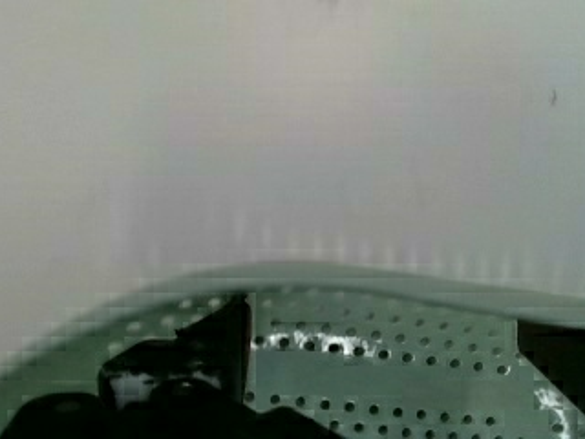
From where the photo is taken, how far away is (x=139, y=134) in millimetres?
203

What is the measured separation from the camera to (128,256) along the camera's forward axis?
0.20 m

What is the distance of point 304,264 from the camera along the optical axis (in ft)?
0.68

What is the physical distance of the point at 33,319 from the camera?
0.661 feet

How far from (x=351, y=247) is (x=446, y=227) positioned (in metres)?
0.04

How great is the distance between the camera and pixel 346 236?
0.21 metres

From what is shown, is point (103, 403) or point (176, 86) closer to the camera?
point (103, 403)

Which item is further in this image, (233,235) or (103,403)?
(233,235)

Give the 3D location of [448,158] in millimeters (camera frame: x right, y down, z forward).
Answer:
(58, -23, 210)

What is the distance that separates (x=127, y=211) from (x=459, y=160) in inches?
4.85

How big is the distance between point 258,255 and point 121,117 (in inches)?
2.77

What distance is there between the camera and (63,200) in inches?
7.91

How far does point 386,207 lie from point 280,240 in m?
0.04

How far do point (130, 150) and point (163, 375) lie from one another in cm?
11.5

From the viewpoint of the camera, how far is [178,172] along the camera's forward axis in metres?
0.20

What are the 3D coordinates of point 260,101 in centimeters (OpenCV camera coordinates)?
(-1.2, -4.3, 20.6)

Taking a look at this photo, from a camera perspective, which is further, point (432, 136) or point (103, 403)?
point (432, 136)

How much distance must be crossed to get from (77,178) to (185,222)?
0.136 feet

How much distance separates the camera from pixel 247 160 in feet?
0.68

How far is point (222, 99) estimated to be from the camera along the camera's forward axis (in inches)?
8.07

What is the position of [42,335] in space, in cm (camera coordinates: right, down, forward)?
(-9.0, 4.2, 20.1)
